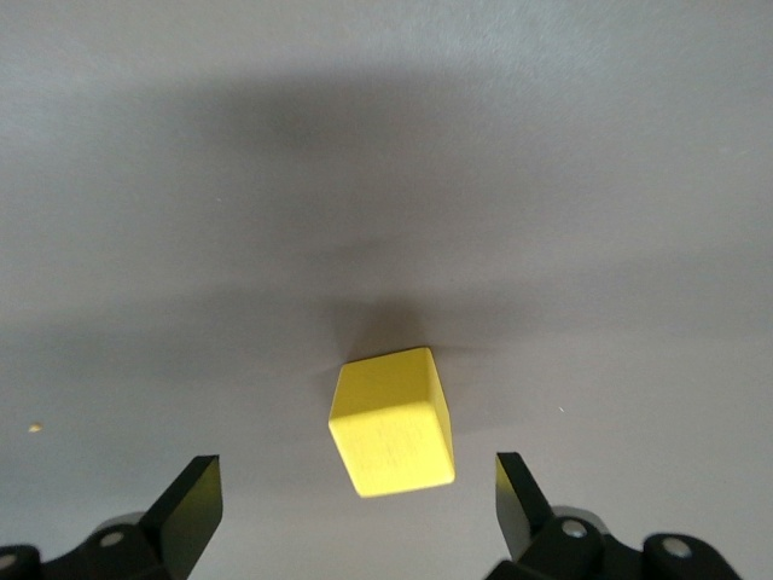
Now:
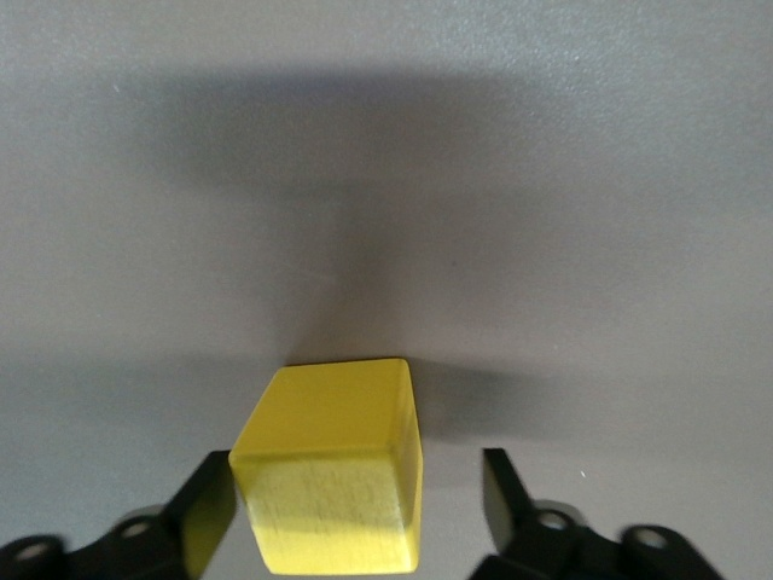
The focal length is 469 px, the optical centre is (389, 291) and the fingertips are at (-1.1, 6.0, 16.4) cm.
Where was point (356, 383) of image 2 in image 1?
[398, 368]
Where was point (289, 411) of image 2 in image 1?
[358, 391]
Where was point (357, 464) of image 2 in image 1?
[409, 416]
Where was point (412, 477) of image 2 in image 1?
[444, 422]
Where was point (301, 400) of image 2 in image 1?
[364, 383]
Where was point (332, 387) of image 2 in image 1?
[383, 372]
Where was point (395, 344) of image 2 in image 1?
[420, 338]
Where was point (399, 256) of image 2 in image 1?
[414, 280]
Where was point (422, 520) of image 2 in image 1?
[453, 450]
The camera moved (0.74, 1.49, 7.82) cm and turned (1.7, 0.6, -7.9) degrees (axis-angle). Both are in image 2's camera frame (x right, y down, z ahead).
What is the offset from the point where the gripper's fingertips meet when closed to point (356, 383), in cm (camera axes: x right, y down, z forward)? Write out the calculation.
Same point in image 1: (398, 368)
Lens distortion: small
Corrected for the turn = (398, 368) rotated by (-1.7, -0.6, 7.9) degrees = (381, 382)
Disparity in x = 381 - 356 = 25 px
Pixels from centre = 381 - 389 = -8 px
Depth = (focal length · move right - pixels from centre · move ahead) / disparity = (469 · 0.74 - (-8) · 7.82) / 25 = (347.06 - (-62.56)) / 25 = 409.62 / 25 = 16.4 cm
Right of the camera = (x - centre x) · depth / focal length = (356 - 389) · 16.4 / 469 = -1.2 cm
Down from the camera = (y - centre y) · depth / focal length = (383 - 291) · 16.4 / 469 = 3.2 cm
Offset = (right, down, depth) - fingertips = (-1.2, 3.2, 16.4) - (-1.1, 6.0, 16.4) = (-0.1, -2.8, 0.0) cm
Between the fingers? no
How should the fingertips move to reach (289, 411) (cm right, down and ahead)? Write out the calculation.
Same point in image 1: (358, 391)
Lens distortion: small
Corrected for the turn = (358, 391) rotated by (-1.7, -0.6, 7.9) degrees = (338, 400)
Disparity in x = 338 - 289 = 49 px
Pixels from centre = 338 - 389 = -51 px
Depth = (focal length · move right - pixels from centre · move ahead) / disparity = (469 · 0.74 - (-51) · 7.82) / 49 = (347.06 - (-398.82)) / 49 = 745.88 / 49 = 15.2 cm
Right of the camera = (x - centre x) · depth / focal length = (289 - 389) · 15.2 / 469 = -3.2 cm
Down from the camera = (y - centre y) · depth / focal length = (411 - 291) · 15.2 / 469 = 3.9 cm
Offset = (right, down, depth) - fingertips = (-3.2, 3.9, 15.2) - (-1.1, 6.0, 16.4) = (-2.1, -2.1, -1.2) cm
Between the fingers? no
